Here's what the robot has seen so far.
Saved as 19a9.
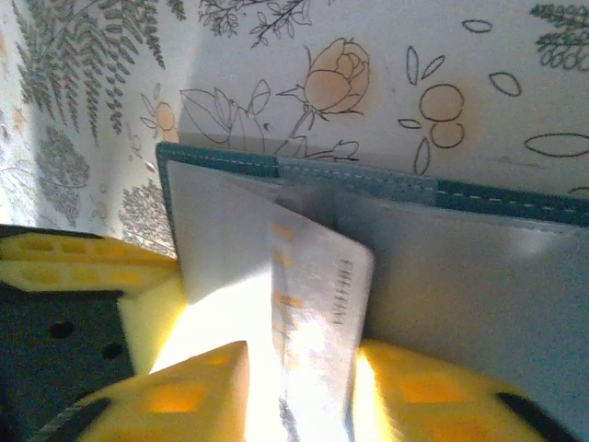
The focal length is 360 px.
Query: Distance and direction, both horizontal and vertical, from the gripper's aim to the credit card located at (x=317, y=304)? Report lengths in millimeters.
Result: Move 4 mm to the right and 16 mm up to align with the credit card located at (x=317, y=304).
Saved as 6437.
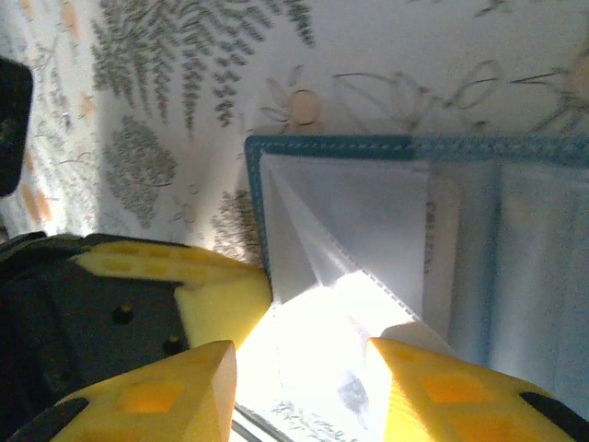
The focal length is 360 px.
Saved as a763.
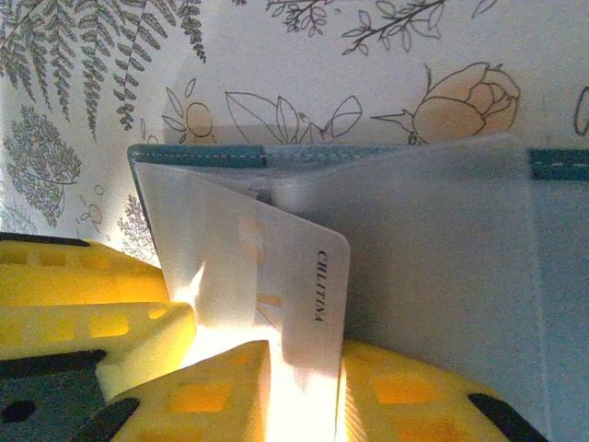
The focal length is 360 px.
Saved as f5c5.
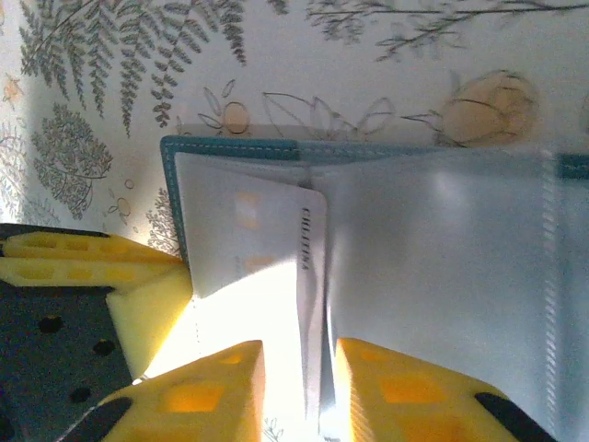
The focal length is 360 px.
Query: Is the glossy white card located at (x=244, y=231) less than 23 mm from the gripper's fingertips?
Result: no
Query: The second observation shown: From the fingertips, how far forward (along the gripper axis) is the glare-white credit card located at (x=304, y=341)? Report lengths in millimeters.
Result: The glare-white credit card located at (x=304, y=341) is 34 mm ahead.
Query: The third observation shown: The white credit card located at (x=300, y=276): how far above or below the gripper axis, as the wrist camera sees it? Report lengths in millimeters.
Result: 26 mm up in the wrist view.
